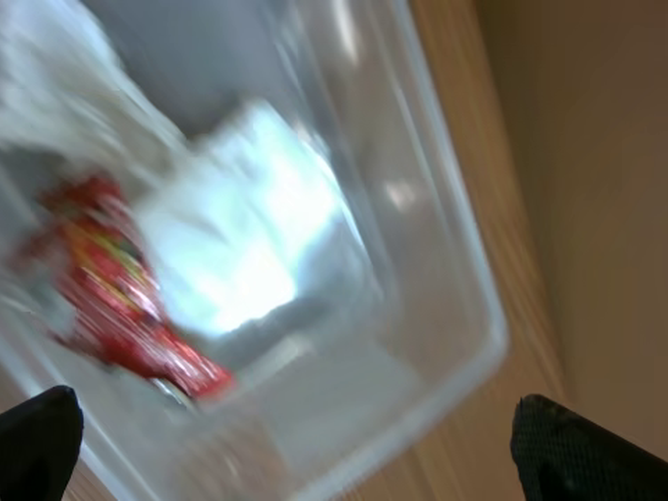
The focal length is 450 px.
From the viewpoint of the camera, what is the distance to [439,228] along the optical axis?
0.235 m

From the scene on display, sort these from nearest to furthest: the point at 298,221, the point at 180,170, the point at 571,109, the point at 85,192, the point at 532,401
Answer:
the point at 532,401 → the point at 85,192 → the point at 180,170 → the point at 298,221 → the point at 571,109

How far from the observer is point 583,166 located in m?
0.310

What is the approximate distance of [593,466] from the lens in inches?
2.91

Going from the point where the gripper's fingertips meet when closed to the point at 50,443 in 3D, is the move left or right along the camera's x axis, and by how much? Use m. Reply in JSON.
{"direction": "left", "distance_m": 0.045}

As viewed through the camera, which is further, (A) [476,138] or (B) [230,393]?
(A) [476,138]

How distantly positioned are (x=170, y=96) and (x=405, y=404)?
20.2 centimetres

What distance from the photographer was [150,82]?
0.233 meters

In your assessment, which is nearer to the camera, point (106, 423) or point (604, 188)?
point (106, 423)

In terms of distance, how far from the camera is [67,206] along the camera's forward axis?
179mm

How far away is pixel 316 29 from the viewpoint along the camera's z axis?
0.257 m

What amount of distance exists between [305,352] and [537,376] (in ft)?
0.793

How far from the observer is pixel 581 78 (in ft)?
0.946

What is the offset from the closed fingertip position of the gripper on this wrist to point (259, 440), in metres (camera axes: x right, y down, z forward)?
(-0.043, 0.095, 0.209)

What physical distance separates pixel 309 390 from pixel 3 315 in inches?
7.45

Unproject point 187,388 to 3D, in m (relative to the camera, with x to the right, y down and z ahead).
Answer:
(-0.076, 0.071, 0.227)

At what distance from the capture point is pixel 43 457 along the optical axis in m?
0.078

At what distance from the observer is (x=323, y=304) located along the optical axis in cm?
30.4

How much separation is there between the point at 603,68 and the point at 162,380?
0.302 m

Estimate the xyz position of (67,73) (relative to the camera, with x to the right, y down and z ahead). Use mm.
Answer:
(-125, -83, 202)

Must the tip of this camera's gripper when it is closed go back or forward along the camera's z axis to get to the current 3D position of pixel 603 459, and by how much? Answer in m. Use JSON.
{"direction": "back", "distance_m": 0.023}

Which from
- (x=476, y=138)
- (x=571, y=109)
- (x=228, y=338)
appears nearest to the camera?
(x=228, y=338)

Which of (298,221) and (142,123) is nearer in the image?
(142,123)

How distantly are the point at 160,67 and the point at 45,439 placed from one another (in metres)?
0.208

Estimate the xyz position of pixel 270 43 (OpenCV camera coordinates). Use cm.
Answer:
(-3.7, -11.9, 25.8)

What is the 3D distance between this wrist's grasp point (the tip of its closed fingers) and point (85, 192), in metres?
0.144

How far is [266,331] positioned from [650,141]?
251 millimetres
